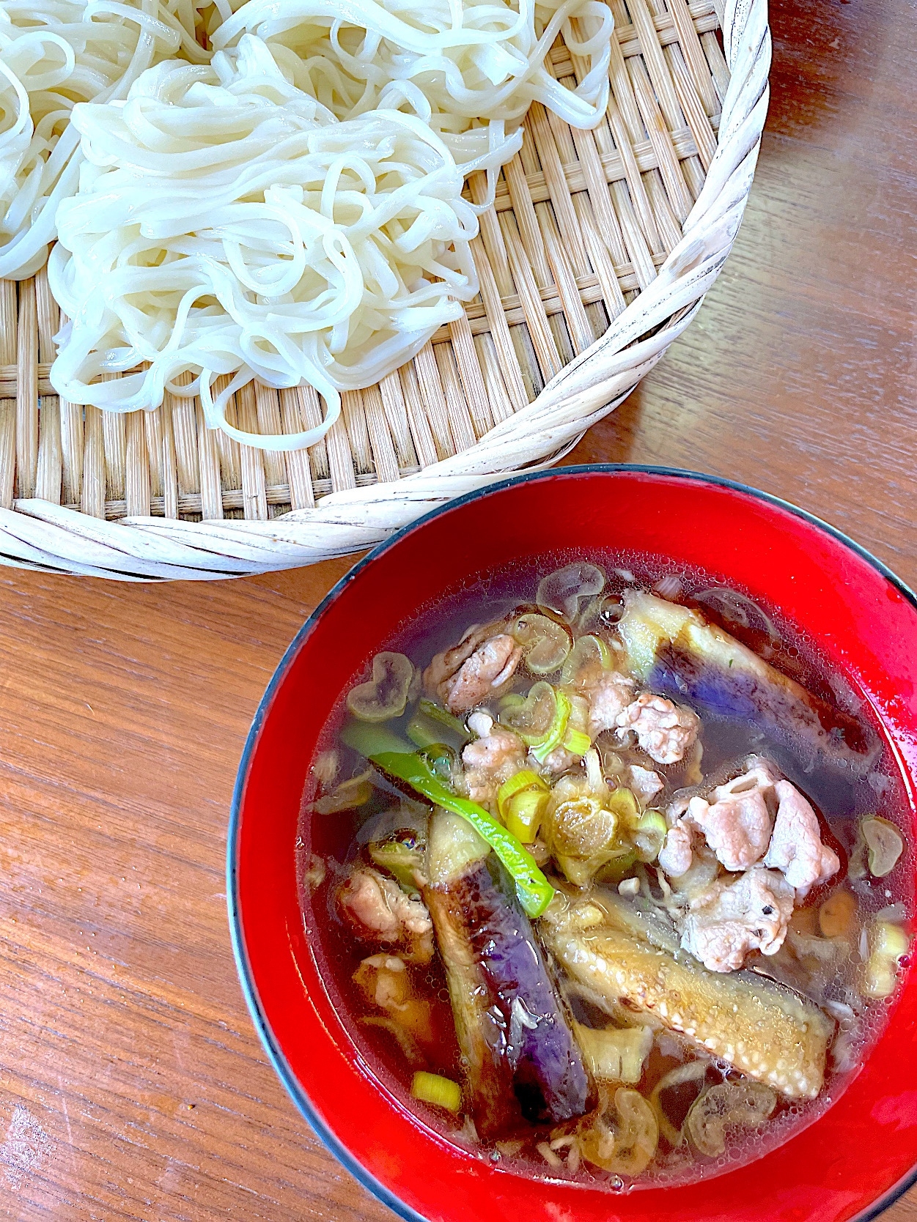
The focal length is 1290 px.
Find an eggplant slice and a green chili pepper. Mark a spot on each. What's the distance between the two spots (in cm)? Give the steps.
Eggplant slice: at (499, 987), depth ~ 26.1 cm
Green chili pepper: at (479, 820), depth ~ 26.5 cm
Gap in the image plane ~ 3.3 cm
Depth gap = 26.5 - 26.1 = 0.4 cm
Straight-line distance = sqrt(gap in the image plane**2 + depth gap**2) = sqrt(3.3**2 + 0.4**2) = 3.3 cm
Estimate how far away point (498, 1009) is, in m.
0.262
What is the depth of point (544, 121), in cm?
30.3
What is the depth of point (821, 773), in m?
0.279
